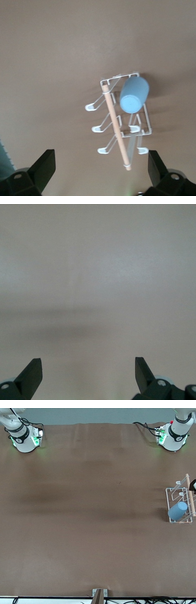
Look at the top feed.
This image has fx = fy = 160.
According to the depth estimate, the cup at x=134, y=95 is 0.384 m from the camera.
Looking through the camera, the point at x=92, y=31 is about 0.515 m away.
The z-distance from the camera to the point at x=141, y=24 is 0.463 m.
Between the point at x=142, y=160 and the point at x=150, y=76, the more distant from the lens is the point at x=142, y=160.
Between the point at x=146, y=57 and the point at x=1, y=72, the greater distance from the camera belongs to the point at x=1, y=72.
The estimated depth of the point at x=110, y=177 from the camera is 0.694 m.
